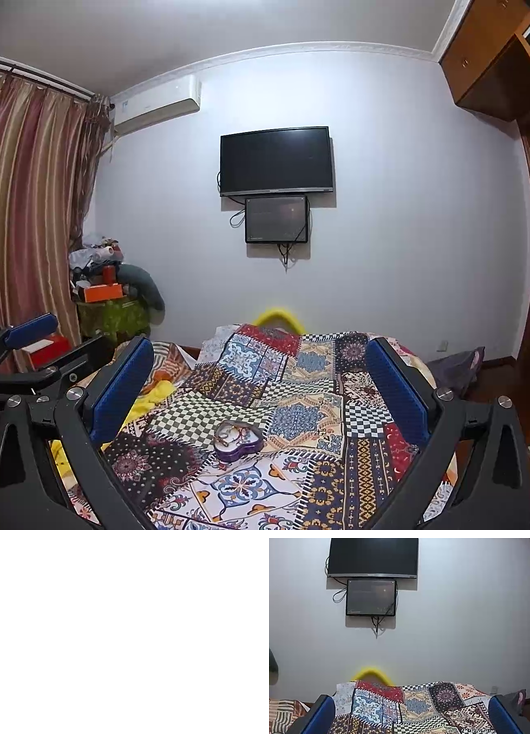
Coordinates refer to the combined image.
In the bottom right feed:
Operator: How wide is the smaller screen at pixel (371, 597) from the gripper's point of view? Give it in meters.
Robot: around 0.407 meters
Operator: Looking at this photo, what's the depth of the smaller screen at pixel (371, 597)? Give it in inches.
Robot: around 58.0 inches
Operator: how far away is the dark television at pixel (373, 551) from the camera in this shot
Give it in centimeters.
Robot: around 142.4 centimeters
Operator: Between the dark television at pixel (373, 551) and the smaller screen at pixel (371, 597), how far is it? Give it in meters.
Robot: around 0.383 meters
